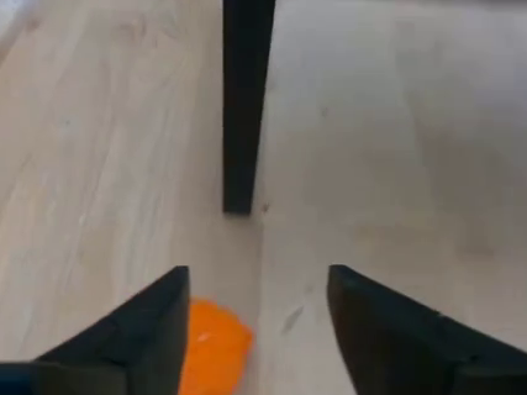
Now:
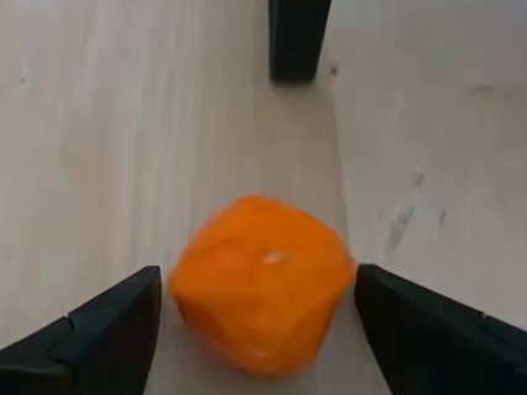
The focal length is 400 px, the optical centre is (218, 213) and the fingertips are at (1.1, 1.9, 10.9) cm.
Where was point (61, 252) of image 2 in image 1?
[74, 320]
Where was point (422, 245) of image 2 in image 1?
[304, 333]
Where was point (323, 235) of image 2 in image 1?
[240, 325]
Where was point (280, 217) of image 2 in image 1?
[210, 315]
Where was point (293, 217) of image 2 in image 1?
[216, 316]
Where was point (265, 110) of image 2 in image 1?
[217, 234]
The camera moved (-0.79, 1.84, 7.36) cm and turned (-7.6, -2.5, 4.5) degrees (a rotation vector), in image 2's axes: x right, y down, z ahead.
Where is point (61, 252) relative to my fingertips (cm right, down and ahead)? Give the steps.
Same point in image 1: (74, 320)
Lens distortion: small
Corrected for the turn = (74, 320) rotated by (7.6, 2.5, -4.5) degrees = (103, 273)
Parallax in x = 103 - 61 = 42 px
Pixels from centre = 103 - 218 = -115 px
Depth = (focal length * move right - pixels from centre * move ahead) / parallax = (400 * (-0.79) - (-115) * 7.36) / 42 = (-316 - (-846.4)) / 42 = 530.4 / 42 = 12.6 cm
Right of the camera = (x - centre x) * depth / focal length = (61 - 218) * 12.6 / 400 = -4.9 cm
Down from the camera = (y - centre y) * depth / focal length = (252 - 213) * 12.6 / 400 = 1.2 cm
Offset = (right, down, depth) - fingertips = (-4.9, 1.2, 12.6) - (1.1, 1.9, 10.9) = (-6.0, -0.7, 1.7) cm
Would closing now pinch that exact spot? no
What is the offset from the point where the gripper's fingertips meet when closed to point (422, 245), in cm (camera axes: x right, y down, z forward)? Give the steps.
Same point in image 1: (304, 333)
Lens distortion: small
Corrected for the turn = (304, 333) rotated by (7.6, 2.5, -4.5) degrees = (327, 270)
Parallax in x = 327 - 422 = -95 px
Pixels from centre = 327 - 218 = 109 px
Depth = (focal length * move right - pixels from centre * move ahead) / parallax = (400 * (-0.79) - 109 * 7.36) / (-95) = (-316 - 802.24) / (-95) = -1118.24 / (-95) = 11.8 cm
Right of the camera = (x - centre x) * depth / focal length = (422 - 218) * 11.8 / 400 = 6.0 cm
Down from the camera = (y - centre y) * depth / focal length = (245 - 213) * 11.8 / 400 = 0.9 cm
Offset = (right, down, depth) - fingertips = (6.0, 0.9, 11.8) - (1.1, 1.9, 10.9) = (4.9, -1.0, 0.9) cm
Would closing now pinch that exact spot? no
